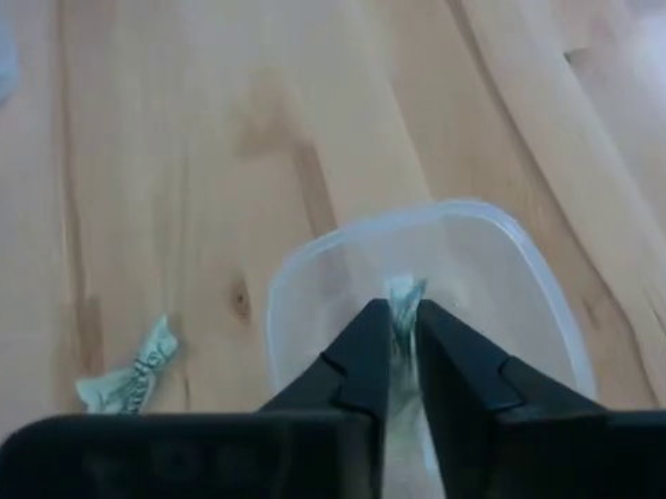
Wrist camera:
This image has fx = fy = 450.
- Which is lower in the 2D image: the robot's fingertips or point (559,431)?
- Point (559,431).
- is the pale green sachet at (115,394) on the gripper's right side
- No.
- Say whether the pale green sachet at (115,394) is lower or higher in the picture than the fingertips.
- Lower.
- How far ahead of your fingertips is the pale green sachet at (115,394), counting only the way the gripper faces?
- 48 millimeters.
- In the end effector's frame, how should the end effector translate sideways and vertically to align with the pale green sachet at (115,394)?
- Left 108 millimeters, down 60 millimeters.
